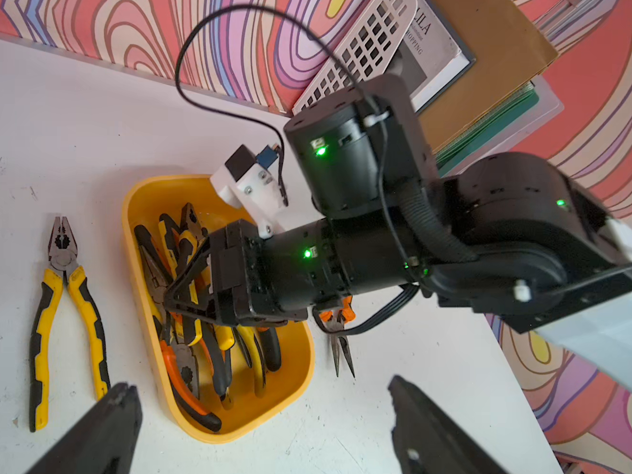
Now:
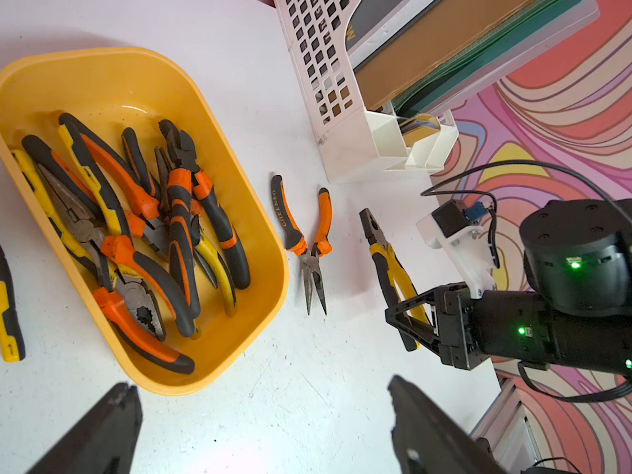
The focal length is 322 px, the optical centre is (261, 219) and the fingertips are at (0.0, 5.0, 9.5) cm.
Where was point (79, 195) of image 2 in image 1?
[162, 269]
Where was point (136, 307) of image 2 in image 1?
[182, 365]
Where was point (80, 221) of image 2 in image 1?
[159, 287]
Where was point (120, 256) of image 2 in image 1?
[180, 318]
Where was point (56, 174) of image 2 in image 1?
[150, 253]
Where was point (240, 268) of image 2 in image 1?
[272, 349]
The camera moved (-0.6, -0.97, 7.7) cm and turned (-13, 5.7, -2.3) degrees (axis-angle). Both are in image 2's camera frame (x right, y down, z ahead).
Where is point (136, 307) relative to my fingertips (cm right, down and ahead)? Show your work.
Same point in image 1: (182, 365)
Lens distortion: small, but non-square pixels can throw off triangulation
Depth by eye ≈ 25.6 cm
Right of the camera ≈ -10.0 cm
Down from the camera ≈ 6.6 cm
Offset = (right, down, depth) - fingertips = (-10.0, 6.6, 25.6) - (0.0, 5.0, 9.5) = (-10.0, 1.6, 16.1) cm
If I closed now, would that point be between the fingertips? no
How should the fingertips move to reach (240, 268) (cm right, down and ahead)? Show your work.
Same point in image 1: (272, 349)
Lens distortion: small, but non-square pixels can throw off triangulation
Depth by eye ≈ 32.0 cm
Right of the camera ≈ -2.1 cm
Down from the camera ≈ 4.6 cm
Offset = (right, down, depth) - fingertips = (-2.1, 4.6, 32.0) - (0.0, 5.0, 9.5) = (-2.1, -0.4, 22.5) cm
If I closed now, would that point be between the fingertips? no
